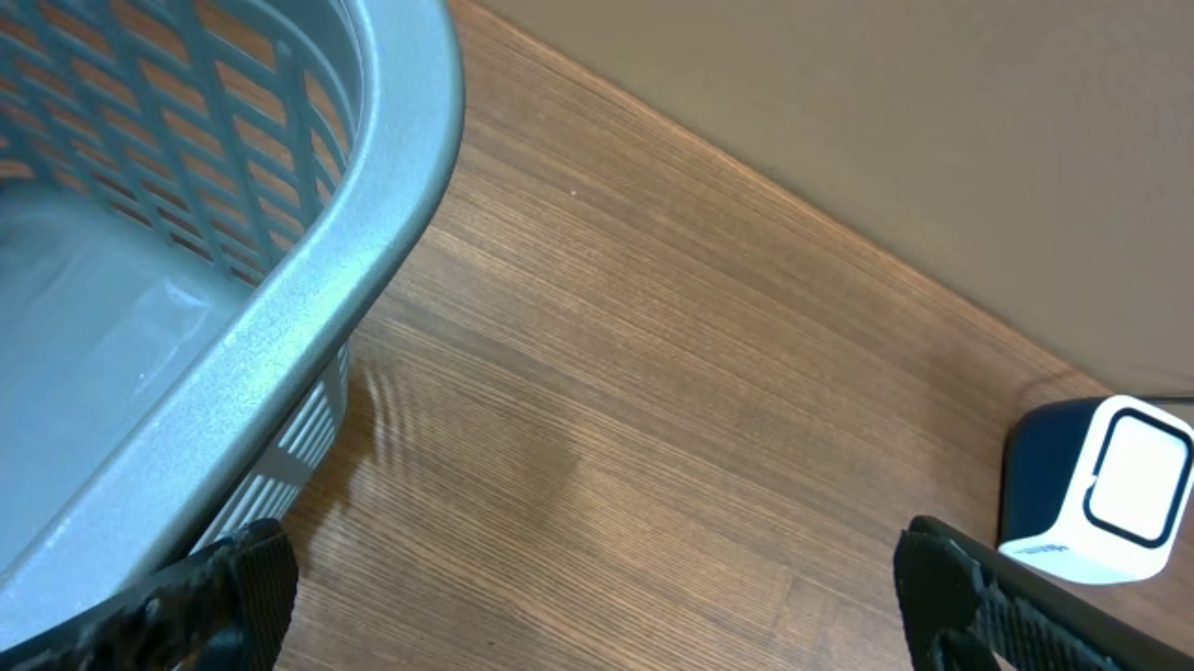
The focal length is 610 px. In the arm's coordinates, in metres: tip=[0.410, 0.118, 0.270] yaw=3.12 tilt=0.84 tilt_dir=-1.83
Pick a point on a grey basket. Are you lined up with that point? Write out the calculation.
Grey basket: at (176, 245)
Spot straight below the gripper: (473, 556)
Gap right in the picture ≈ -0.181 m
Gap up in the picture ≈ 0.163 m
Picture right, in the arm's axes = (cos(yaw), sin(yaw)) = (cos(3.12), sin(3.12)) = (-1.000, 0.022)
Picture up, in the arm's axes = (-sin(yaw), cos(yaw)) = (-0.022, -1.000)
Move = gap right × picture right + gap up × picture up = -0.181 × (-1.000, 0.022) + 0.163 × (-0.022, -1.000) = (0.177, -0.167) m
Target = tip + move = (0.410, 0.118) + (0.177, -0.167) = (0.587, -0.049) m
Distance to move = √(0.177² + (-0.167)²) = 0.243 m
Lined up (within 0.02 m)? 0.243 ≥ 0.02, so no
